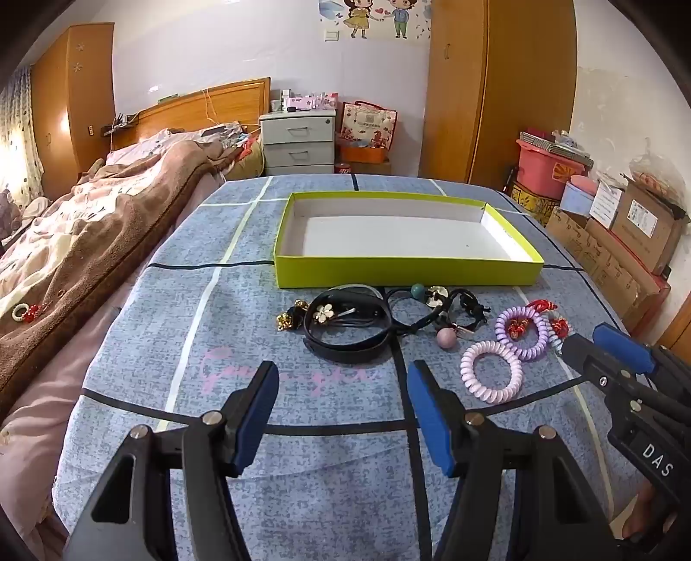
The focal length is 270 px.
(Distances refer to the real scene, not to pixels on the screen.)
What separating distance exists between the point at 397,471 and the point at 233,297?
0.187 m

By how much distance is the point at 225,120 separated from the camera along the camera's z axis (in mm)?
1363

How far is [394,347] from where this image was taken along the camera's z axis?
184 mm

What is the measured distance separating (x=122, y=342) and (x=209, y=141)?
145.7 centimetres

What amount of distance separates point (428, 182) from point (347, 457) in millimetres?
483

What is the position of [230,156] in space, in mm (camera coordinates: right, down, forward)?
(-524, -667, 1049)

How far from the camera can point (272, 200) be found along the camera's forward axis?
0.376 meters

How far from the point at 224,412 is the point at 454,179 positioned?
136.8 cm

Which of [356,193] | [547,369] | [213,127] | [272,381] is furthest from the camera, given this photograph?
[213,127]

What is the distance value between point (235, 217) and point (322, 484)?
0.329 metres

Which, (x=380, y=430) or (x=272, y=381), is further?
(x=380, y=430)

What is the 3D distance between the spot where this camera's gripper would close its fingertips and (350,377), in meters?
0.041

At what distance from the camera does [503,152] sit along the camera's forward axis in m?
0.894

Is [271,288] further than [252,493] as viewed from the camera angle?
Yes

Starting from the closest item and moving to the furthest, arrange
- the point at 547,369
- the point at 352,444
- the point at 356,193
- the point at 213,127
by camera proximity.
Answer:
the point at 352,444
the point at 547,369
the point at 356,193
the point at 213,127

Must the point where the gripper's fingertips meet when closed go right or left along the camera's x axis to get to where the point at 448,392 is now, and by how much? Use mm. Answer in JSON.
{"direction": "right", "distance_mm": 40}

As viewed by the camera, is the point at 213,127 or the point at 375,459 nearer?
the point at 375,459

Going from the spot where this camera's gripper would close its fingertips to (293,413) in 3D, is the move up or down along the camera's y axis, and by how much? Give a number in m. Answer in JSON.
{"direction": "down", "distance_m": 0.035}

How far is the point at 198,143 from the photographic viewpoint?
105.4 centimetres

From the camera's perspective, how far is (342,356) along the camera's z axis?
0.171 metres

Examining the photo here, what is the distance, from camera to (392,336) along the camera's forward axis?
0.605ft

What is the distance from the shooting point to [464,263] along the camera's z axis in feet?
0.716

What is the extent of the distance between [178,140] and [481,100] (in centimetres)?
167.1

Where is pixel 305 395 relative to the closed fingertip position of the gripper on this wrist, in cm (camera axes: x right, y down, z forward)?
(-2.3, 2.6, 2.6)

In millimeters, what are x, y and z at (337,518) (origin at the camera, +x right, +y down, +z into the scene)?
(-2, 113, 100)

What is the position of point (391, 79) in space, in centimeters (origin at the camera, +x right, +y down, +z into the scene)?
(33.3, -144.3, 130.0)

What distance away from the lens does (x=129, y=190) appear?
71.5 cm
